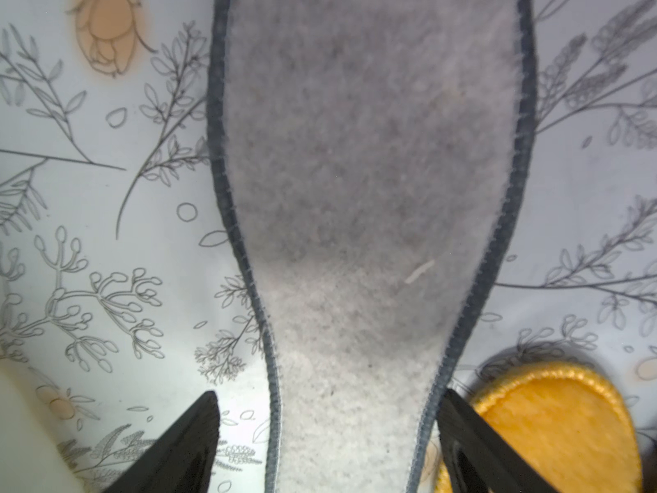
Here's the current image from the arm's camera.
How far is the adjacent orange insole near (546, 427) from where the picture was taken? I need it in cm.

9.4 centimetres

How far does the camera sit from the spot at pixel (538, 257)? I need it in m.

0.086 metres

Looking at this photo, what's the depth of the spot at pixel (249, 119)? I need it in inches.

3.0 inches

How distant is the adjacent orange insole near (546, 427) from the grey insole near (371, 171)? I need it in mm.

100 millimetres

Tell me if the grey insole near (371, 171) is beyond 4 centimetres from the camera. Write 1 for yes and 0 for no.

1

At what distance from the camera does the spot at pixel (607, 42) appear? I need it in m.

0.069 metres

